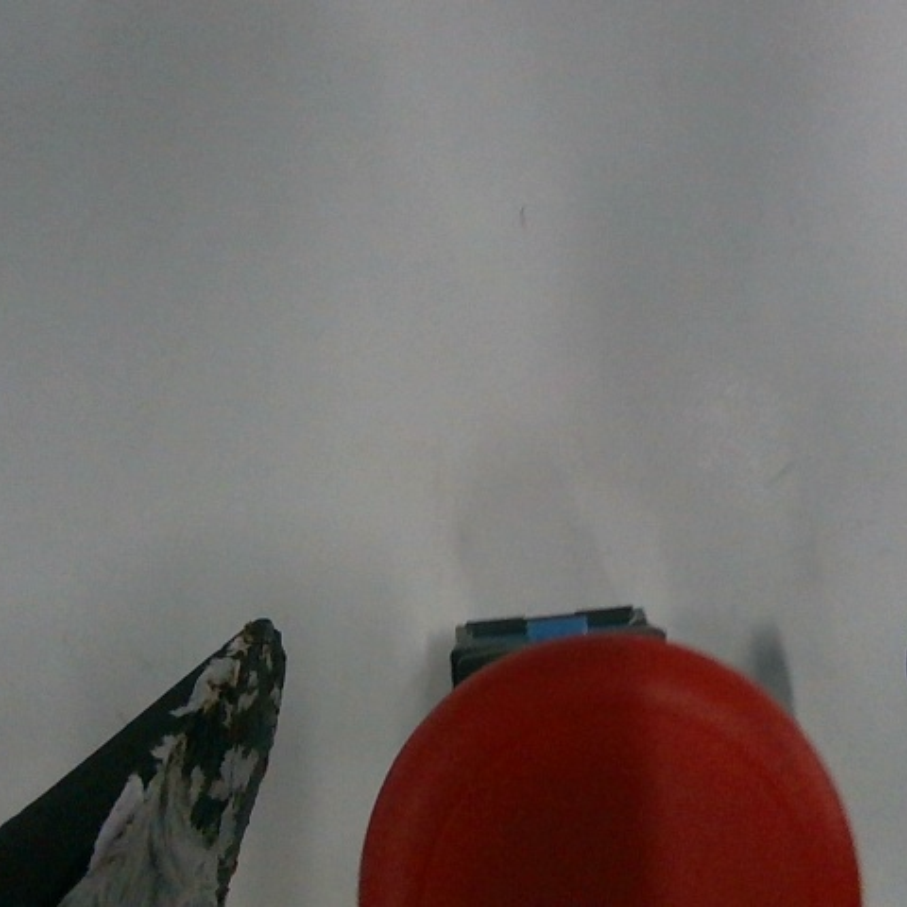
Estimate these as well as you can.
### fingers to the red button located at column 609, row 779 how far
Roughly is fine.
About 3cm.

